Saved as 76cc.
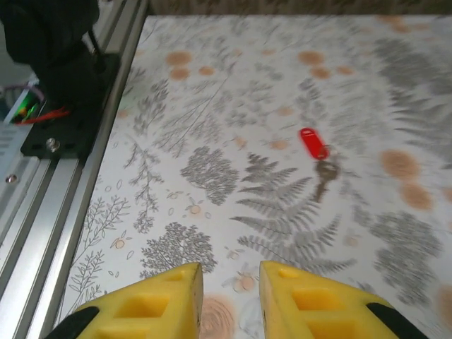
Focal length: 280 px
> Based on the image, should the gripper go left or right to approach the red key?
right
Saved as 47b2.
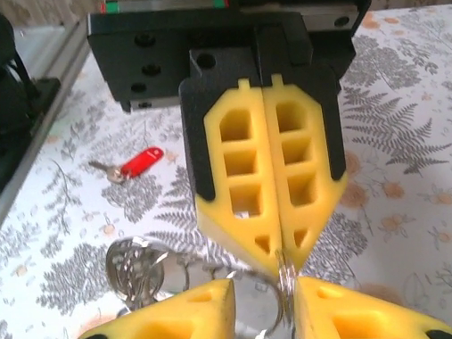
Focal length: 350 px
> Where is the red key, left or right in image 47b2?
left
